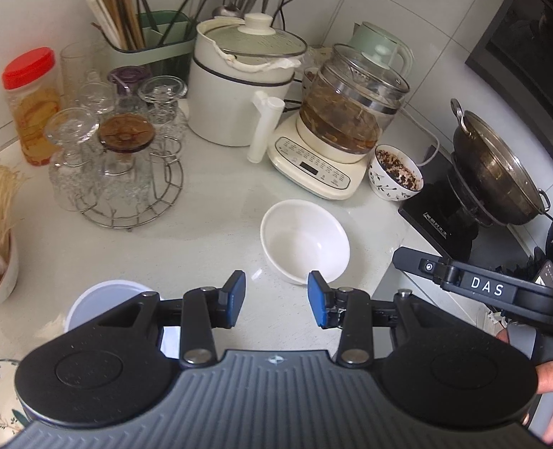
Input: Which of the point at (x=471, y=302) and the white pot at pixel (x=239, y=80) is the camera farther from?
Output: The point at (x=471, y=302).
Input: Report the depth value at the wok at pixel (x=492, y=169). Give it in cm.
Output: Approximately 42.9 cm.
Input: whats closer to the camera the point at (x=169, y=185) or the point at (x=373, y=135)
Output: The point at (x=169, y=185).
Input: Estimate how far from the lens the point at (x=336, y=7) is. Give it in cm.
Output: Approximately 72.1 cm.
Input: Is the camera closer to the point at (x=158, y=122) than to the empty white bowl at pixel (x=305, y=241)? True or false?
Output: True.
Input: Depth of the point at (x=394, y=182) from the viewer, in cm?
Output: Approximately 43.9 cm.
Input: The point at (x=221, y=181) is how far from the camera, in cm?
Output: Approximately 39.7 cm.
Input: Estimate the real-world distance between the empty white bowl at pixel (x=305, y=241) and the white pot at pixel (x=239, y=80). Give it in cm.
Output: Approximately 24.8 cm.
